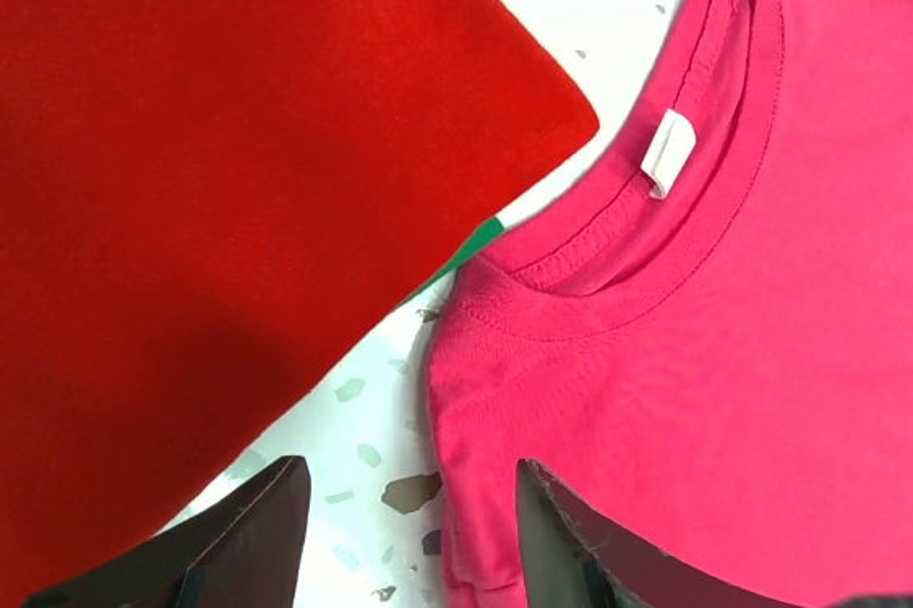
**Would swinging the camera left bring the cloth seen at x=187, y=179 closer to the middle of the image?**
yes

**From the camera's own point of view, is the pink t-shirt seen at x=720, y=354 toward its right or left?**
right

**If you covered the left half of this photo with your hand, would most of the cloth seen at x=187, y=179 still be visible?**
no

